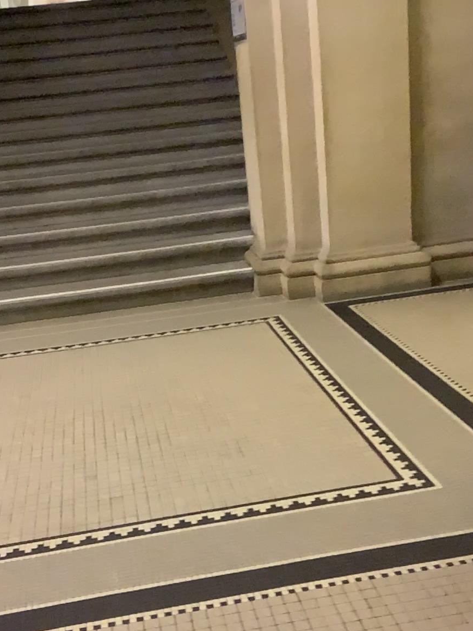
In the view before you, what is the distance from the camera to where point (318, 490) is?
302 centimetres

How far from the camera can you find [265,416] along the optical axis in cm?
372

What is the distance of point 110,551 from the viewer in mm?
2749

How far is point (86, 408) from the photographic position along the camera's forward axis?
4030mm

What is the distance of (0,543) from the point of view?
9.38 ft

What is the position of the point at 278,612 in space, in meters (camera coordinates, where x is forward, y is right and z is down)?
(2.34, 0.12, 0.82)

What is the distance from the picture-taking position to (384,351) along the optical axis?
444cm

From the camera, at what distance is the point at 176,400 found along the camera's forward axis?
4.02 m

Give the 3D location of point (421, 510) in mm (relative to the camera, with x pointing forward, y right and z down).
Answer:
(2807, 605, 639)

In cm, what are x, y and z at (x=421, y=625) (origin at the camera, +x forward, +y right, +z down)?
(222, 48, 81)

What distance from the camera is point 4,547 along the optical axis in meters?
2.83

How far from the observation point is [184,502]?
9.93ft
